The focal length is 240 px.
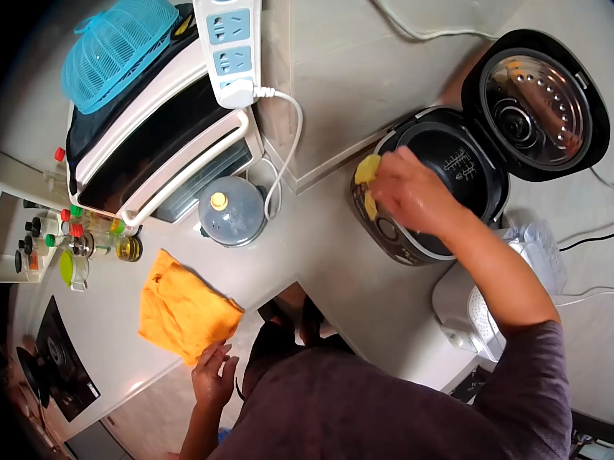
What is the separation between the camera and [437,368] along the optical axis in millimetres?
515

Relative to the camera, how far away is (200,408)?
0.316 metres

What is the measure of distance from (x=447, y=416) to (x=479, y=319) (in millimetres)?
301

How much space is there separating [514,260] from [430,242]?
0.501 ft

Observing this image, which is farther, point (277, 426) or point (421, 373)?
point (421, 373)

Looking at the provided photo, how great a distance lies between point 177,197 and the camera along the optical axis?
50.0 centimetres

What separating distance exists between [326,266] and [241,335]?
3.274 feet

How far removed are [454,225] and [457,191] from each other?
1.558 feet

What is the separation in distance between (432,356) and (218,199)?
0.654 metres

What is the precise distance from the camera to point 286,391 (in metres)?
0.288

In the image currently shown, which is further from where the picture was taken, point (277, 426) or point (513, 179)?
point (513, 179)

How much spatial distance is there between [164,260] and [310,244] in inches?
15.24

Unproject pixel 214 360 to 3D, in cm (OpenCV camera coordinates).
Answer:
(-18.7, 24.8, 38.2)

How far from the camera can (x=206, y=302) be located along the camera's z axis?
1.677 ft

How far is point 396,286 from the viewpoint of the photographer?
1.750 ft

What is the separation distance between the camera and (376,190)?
0.353 m

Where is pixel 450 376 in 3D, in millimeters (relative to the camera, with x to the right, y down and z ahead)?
(420, 441, 510)

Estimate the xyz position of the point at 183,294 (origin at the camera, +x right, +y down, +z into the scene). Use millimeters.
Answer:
(-308, 152, 509)

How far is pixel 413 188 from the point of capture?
28.1cm

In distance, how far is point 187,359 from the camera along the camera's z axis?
1.619ft
